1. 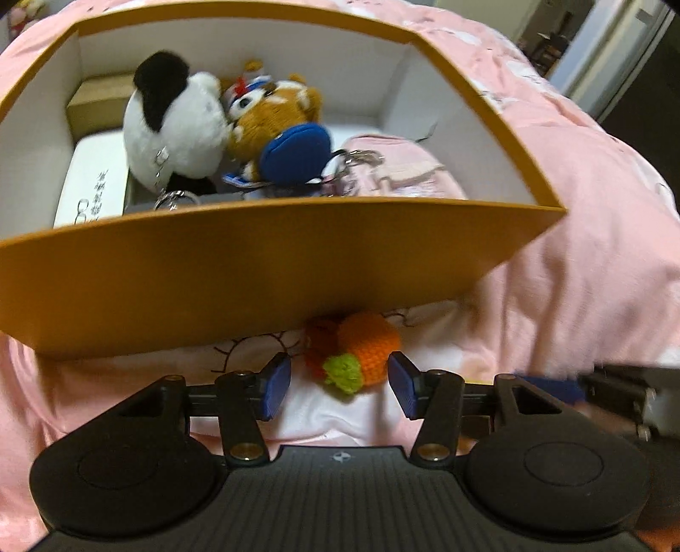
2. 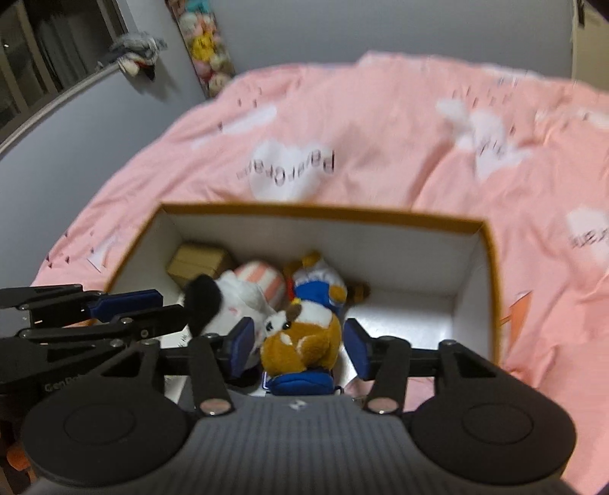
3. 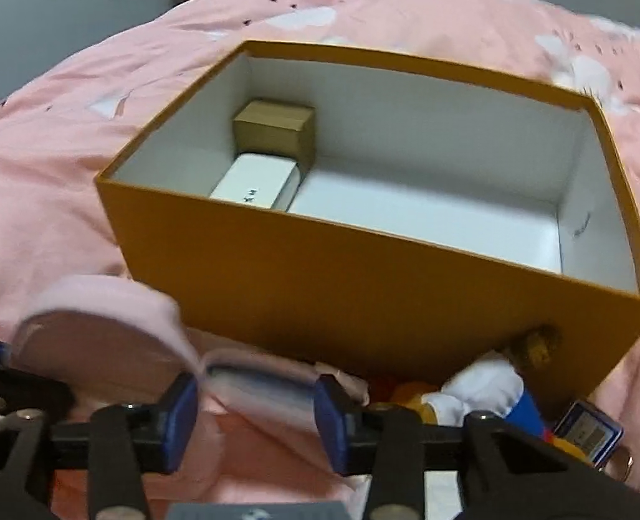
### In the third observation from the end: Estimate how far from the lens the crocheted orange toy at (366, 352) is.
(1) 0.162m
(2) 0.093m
1

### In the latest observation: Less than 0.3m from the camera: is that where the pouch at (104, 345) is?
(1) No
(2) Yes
2

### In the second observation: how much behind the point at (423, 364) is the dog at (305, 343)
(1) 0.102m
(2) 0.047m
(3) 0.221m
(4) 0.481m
1

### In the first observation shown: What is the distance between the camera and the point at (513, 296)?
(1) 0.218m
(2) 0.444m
1

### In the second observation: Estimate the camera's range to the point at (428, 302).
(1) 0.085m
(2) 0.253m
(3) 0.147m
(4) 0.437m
2

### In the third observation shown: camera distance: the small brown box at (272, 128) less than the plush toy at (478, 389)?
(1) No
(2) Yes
1

